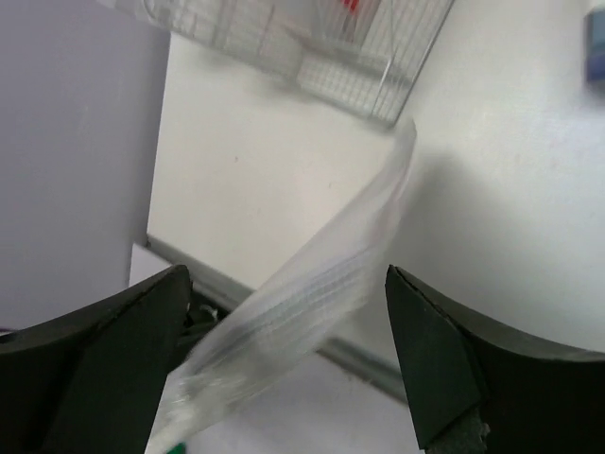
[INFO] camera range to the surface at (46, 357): 3 inches
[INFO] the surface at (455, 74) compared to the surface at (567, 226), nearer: the surface at (567, 226)
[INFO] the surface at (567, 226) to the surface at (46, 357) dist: 17 inches
